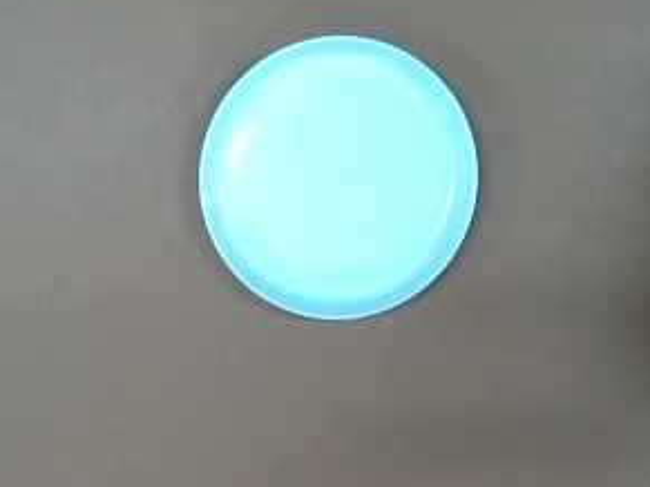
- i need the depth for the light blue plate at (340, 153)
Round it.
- 0.59 m
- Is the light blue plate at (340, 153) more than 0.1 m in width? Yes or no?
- Yes
